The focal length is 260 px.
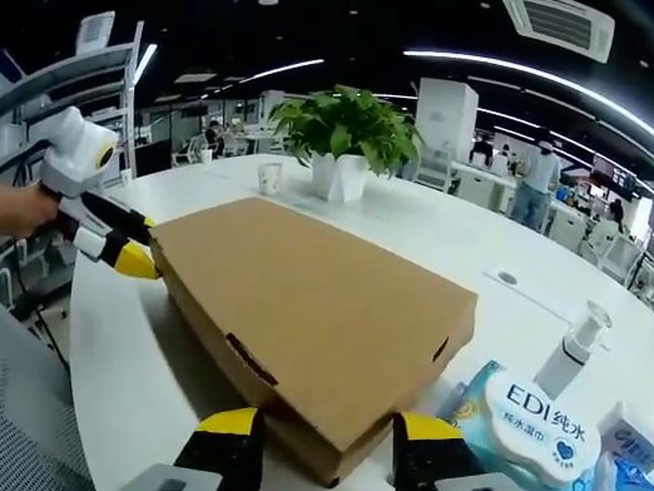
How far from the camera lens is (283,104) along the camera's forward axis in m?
0.585

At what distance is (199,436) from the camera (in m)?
0.069

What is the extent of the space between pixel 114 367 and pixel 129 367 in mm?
19

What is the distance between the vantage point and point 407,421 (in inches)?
3.35

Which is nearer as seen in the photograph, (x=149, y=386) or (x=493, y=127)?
(x=149, y=386)

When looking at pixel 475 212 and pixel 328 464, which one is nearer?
pixel 328 464

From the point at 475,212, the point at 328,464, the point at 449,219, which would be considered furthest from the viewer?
the point at 475,212

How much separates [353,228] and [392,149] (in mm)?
252

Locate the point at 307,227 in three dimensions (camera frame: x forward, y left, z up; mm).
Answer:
(220, 16, 15)

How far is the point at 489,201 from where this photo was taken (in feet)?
8.587

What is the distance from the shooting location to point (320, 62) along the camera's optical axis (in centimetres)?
450.9

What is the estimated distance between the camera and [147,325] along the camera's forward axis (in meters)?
0.236

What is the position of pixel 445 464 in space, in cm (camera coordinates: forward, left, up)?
(5.6, -3.8, -6.7)

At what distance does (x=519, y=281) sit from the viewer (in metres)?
0.396

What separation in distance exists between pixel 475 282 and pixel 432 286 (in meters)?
0.281

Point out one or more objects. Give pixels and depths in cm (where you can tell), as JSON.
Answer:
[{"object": "pump bottle", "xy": [575, 345]}, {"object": "potted plant", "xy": [348, 129], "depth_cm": 57.2}]

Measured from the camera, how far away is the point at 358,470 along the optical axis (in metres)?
0.128

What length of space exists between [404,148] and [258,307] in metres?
0.583
